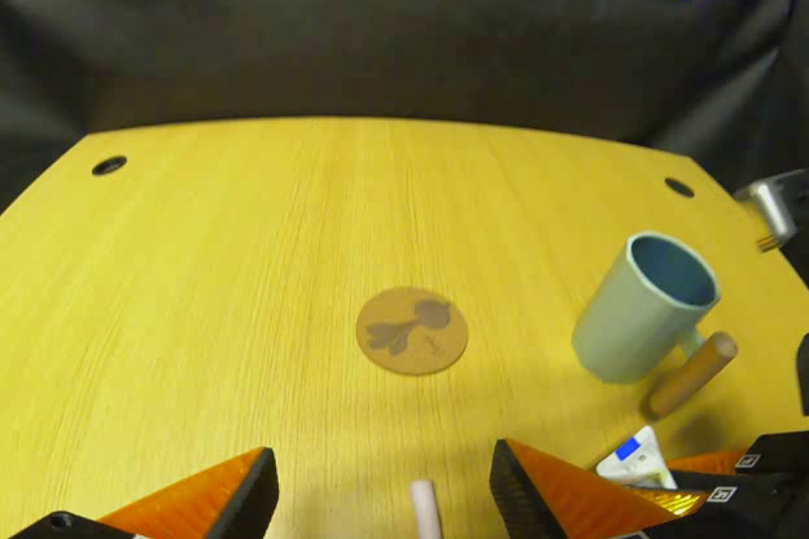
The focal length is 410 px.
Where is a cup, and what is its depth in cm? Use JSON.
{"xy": [657, 292], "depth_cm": 20.7}
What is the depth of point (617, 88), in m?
0.499
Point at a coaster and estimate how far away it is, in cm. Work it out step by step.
Location: (410, 324)
Edges: (357, 317), (466, 344)
Apparent size = √((466 − 357)² + (344 − 317)²) = 112 px
Real size ≈ 7.9 cm
Distance = focal length × real size / apparent size = 410 × 7.9 / 112 = 28.9 cm
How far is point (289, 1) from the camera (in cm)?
38.5
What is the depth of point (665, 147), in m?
0.604
